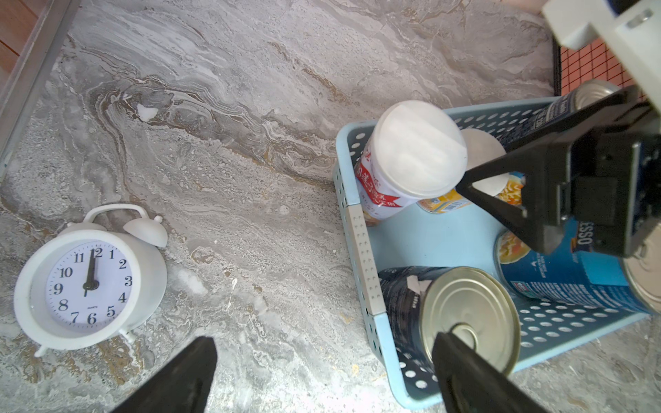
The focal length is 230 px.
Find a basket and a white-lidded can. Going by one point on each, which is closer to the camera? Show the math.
Basket: at (418, 237), depth ≈ 27.0 cm
White-lidded can: at (414, 158), depth ≈ 14.8 cm
Depths: 14.8 < 27.0
Answer: white-lidded can
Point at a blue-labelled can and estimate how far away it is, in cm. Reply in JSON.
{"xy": [575, 276], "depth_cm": 20.6}
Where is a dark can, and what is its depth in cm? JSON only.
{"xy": [437, 298], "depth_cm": 15.1}
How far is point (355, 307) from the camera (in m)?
0.245
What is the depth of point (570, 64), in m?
0.344
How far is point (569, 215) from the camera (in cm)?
12.6
